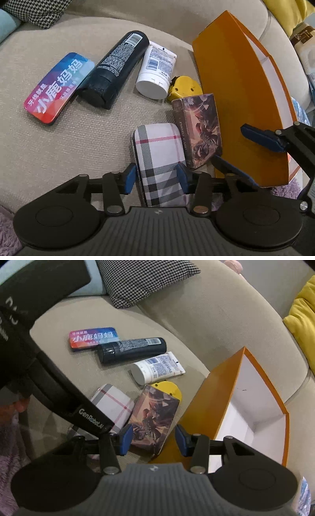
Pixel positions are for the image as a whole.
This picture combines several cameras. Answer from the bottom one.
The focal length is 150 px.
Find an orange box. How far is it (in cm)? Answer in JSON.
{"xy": [253, 410], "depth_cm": 32.8}
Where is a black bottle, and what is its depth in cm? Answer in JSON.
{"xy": [131, 350], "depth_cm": 25.8}
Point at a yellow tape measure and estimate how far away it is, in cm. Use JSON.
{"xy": [167, 388], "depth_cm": 26.0}
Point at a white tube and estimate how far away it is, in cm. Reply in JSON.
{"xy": [157, 370], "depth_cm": 26.4}
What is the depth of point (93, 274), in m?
0.296
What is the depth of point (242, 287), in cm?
29.5
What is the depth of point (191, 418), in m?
0.217
